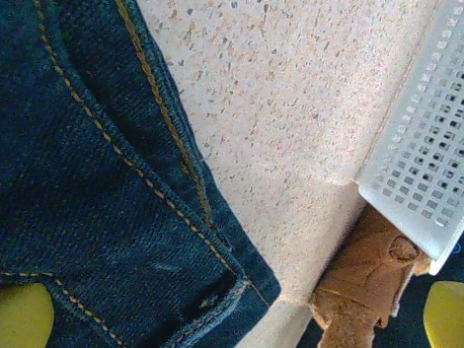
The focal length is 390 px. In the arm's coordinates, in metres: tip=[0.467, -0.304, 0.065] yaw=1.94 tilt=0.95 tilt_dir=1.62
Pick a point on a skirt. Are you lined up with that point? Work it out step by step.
Skirt: at (61, 171)
Spot straight below the gripper: (144, 237)
Error right in the picture ≈ -0.010 m
Error up in the picture ≈ 0.029 m
Picture right, in the arm's axes = (cos(yaw), sin(yaw)) = (cos(1.94), sin(1.94)) = (-0.361, 0.933)
Picture up, in the arm's axes = (-sin(yaw), cos(yaw)) = (-0.933, -0.361)
Move = error right * picture right + error up * picture up = -0.010 * (-0.361, 0.933) + 0.029 * (-0.933, -0.361) = (-0.023, -0.020) m
Goal = tip + move = (0.467, -0.304) + (-0.023, -0.020) = (0.444, -0.324) m
Distance to move = sqrt((-0.023)^2 + (-0.020)^2) = 0.030 m
Lined up (within 0.02 m)? 0.030 >= 0.02, so no
